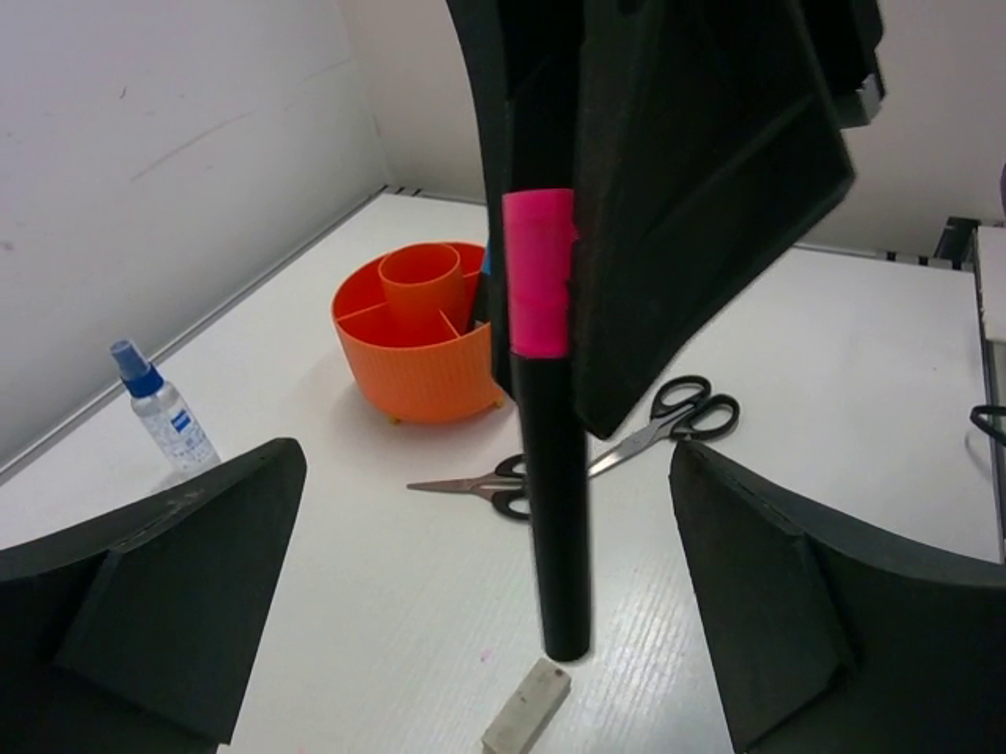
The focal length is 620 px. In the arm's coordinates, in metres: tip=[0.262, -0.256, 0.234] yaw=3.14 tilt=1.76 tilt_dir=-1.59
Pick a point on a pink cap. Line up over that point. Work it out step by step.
Pink cap: pixel (539, 231)
Going straight down, the gripper lands: below the picture
Error right in the picture ≈ 0.018 m
Error up in the picture ≈ 0.005 m
Picture right, in the arm's axes = (cos(yaw), sin(yaw)) = (cos(3.14), sin(3.14)) = (-1.000, 0.002)
Picture up, in the arm's axes = (-sin(yaw), cos(yaw)) = (-0.002, -1.000)
Move = error right * picture right + error up * picture up = 0.018 * (-1.000, 0.002) + 0.005 * (-0.002, -1.000) = (-0.018, -0.005) m
New position = tip + move = (0.262, -0.256) + (-0.018, -0.005) = (0.244, -0.261) m
Length of the move = sqrt((-0.018)^2 + (-0.005)^2) = 0.019 m
Lined up already (within 0.02 m)? 0.019 < 0.02, so yes
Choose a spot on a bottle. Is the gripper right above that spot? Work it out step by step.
Bottle: pixel (159, 404)
Going straight down, the gripper lands: below the picture
Error right in the picture ≈ -0.258 m
Error up in the picture ≈ 0.217 m
Picture right, in the arm's axes = (cos(yaw), sin(yaw)) = (cos(3.14), sin(3.14)) = (-1.000, 0.002)
Picture up, in the arm's axes = (-sin(yaw), cos(yaw)) = (-0.002, -1.000)
Move = error right * picture right + error up * picture up = -0.258 * (-1.000, 0.002) + 0.217 * (-0.002, -1.000) = (0.258, -0.218) m
New position = tip + move = (0.262, -0.256) + (0.258, -0.218) = (0.520, -0.474) m
Length of the move = sqrt(0.258^2 + (-0.218)^2) = 0.338 m
Lined up (within 0.02 m)? 0.338 >= 0.02, so no
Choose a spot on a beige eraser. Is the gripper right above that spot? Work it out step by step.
Beige eraser: pixel (539, 695)
Going straight down, the gripper lands: below the picture
Error right in the picture ≈ -0.004 m
Error up in the picture ≈ 0.041 m
Picture right, in the arm's axes = (cos(yaw), sin(yaw)) = (cos(3.14), sin(3.14)) = (-1.000, 0.002)
Picture up, in the arm's axes = (-sin(yaw), cos(yaw)) = (-0.002, -1.000)
Move = error right * picture right + error up * picture up = -0.004 * (-1.000, 0.002) + 0.041 * (-0.002, -1.000) = (0.004, -0.041) m
New position = tip + move = (0.262, -0.256) + (0.004, -0.041) = (0.266, -0.297) m
Length of the move = sqrt(0.004^2 + (-0.041)^2) = 0.041 m
Lined up (within 0.02 m)? 0.041 >= 0.02, so no
